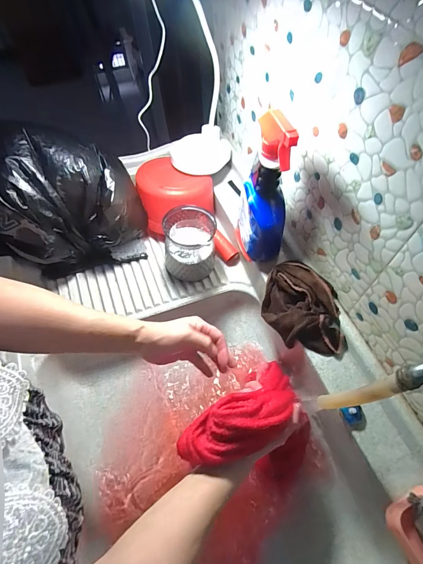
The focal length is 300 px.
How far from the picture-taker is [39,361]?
22.03 inches

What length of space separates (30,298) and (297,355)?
0.479 metres

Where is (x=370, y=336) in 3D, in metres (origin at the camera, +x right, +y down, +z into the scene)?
(0.258, 0.088, 0.458)

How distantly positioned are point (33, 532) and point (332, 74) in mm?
518

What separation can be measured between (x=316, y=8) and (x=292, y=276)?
1.176 ft

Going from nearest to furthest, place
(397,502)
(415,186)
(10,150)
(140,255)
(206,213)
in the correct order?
(415,186), (397,502), (10,150), (206,213), (140,255)

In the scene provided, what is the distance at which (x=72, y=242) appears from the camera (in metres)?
0.588

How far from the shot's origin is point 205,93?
2.216ft

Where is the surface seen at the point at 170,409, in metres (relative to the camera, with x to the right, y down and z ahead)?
(-0.083, 0.268, 0.628)

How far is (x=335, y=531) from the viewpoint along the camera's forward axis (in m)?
0.491

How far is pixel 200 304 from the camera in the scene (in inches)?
25.50

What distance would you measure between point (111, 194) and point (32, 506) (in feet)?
1.563

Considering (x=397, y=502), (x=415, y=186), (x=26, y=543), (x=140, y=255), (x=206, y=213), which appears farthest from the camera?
(x=140, y=255)

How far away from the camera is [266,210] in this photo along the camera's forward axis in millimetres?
494

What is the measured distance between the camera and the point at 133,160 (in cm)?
75.4

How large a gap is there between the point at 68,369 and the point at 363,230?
0.606 m

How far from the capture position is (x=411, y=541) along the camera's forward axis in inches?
13.55

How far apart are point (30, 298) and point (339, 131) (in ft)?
1.442

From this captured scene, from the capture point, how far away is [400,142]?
0.296 metres

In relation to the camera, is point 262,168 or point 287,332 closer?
point 262,168

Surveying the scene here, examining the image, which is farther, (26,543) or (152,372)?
(152,372)

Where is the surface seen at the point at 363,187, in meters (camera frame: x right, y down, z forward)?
(0.196, -0.120, 0.369)
